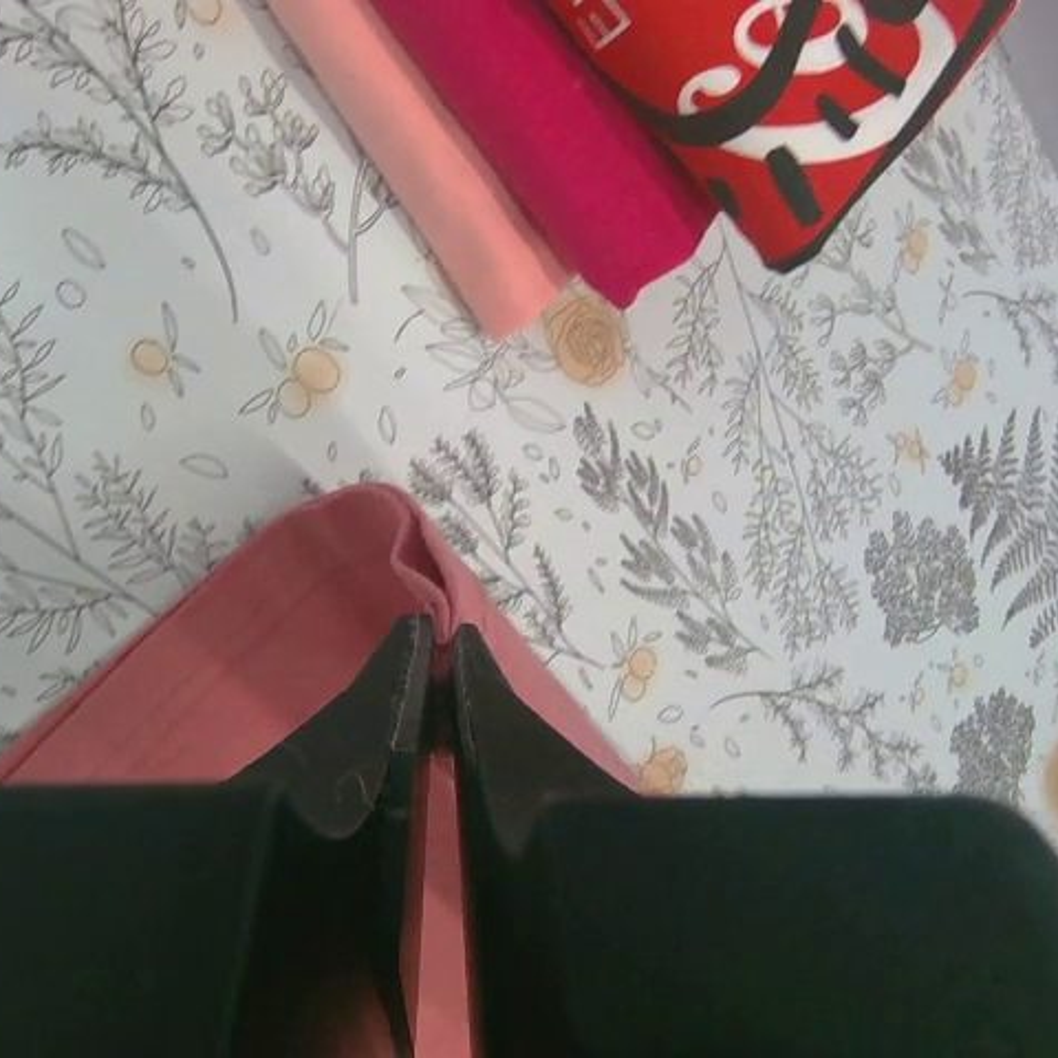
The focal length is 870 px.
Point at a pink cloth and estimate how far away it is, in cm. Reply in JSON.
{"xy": [616, 208], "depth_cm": 21.3}
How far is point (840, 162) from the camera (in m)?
0.20
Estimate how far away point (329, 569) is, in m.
0.22
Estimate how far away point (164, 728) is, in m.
0.21
